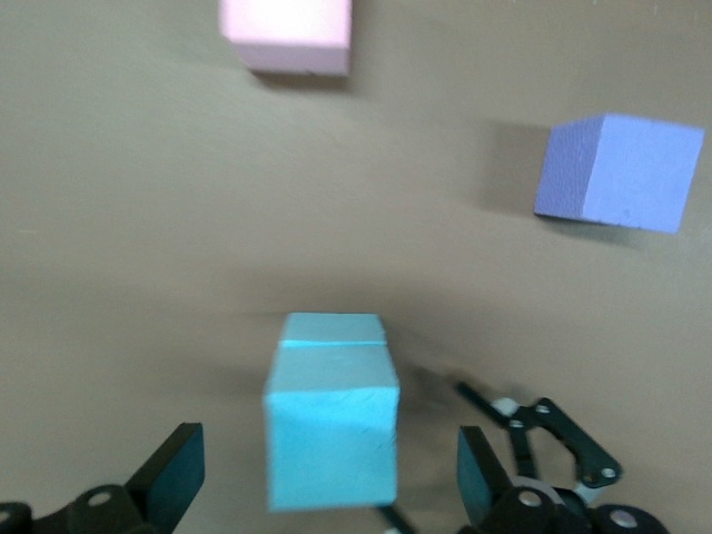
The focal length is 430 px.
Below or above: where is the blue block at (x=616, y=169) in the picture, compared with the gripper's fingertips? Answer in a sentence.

In the picture, the blue block at (x=616, y=169) is above the gripper's fingertips.

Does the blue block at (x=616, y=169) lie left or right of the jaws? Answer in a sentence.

Relative to the gripper, the blue block at (x=616, y=169) is on the right.

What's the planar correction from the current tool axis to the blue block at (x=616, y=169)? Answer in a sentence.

Aligning the claw with the blue block at (x=616, y=169) in gripper coordinates takes 15.5 cm to the right and 11.3 cm up.

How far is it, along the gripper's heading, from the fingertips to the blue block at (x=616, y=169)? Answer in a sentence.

Along where the gripper points, the separation between its tips and the blue block at (x=616, y=169) is 8.7 cm.

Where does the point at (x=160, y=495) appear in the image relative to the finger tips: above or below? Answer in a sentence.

The point at (x=160, y=495) appears below the finger tips in the image.

